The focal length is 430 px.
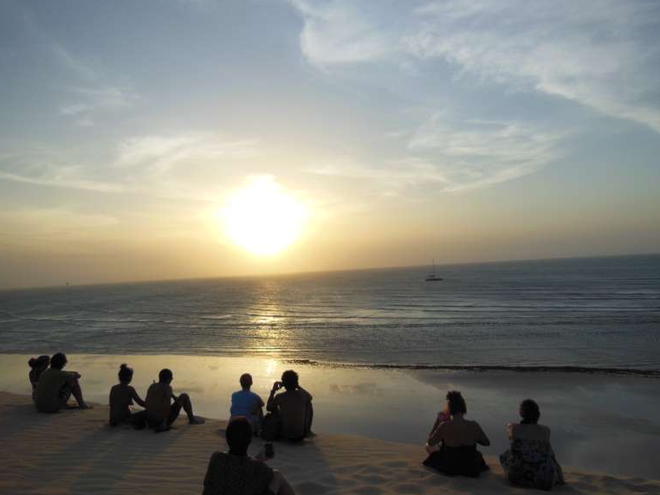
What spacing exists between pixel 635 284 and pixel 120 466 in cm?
7930

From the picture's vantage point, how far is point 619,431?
10.4m

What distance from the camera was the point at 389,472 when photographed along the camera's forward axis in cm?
649

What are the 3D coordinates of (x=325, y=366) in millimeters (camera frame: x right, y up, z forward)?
(-220, -5411, 19674)

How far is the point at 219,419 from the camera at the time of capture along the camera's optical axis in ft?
35.9

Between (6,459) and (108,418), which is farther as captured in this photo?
(108,418)

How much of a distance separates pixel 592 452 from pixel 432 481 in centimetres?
502

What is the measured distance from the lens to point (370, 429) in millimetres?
10451

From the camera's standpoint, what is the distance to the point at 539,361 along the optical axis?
781 inches

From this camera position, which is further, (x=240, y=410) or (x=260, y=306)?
(x=260, y=306)

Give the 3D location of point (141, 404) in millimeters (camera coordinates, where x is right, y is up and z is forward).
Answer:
(-3718, -3107, 8577)

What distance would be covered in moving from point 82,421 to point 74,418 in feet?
1.09

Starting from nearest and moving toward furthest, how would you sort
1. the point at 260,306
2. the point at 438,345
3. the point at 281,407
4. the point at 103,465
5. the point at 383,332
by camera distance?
the point at 103,465 → the point at 281,407 → the point at 438,345 → the point at 383,332 → the point at 260,306

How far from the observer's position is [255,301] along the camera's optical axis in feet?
240

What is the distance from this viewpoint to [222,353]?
78.9ft

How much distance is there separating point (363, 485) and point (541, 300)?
163 feet

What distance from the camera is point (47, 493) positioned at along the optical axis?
544 centimetres

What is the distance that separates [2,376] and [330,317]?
2908 cm

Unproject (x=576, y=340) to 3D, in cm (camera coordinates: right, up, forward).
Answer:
(1409, -534, 2478)

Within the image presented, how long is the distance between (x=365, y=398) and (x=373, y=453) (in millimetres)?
6010

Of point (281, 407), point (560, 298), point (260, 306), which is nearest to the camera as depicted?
point (281, 407)

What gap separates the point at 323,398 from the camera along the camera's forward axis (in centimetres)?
1357

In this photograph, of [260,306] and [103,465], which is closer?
[103,465]
